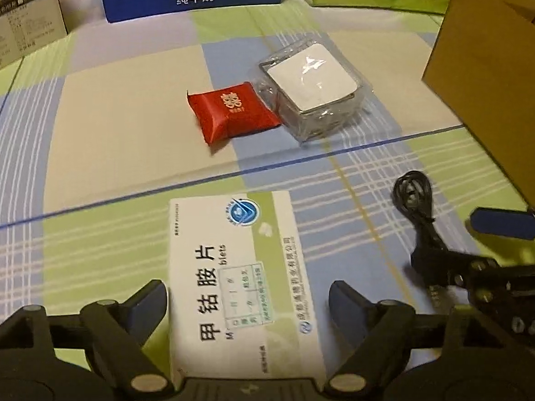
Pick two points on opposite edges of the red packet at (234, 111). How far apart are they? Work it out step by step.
Physical size ≈ 3.8 cm
Edge pixels: (227, 87), (241, 135)
Size in pixels = √((241 − 227)² + (135 − 87)²) = 50 px
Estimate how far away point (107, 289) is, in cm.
18.2
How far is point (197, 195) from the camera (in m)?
0.22
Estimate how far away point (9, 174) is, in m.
0.22
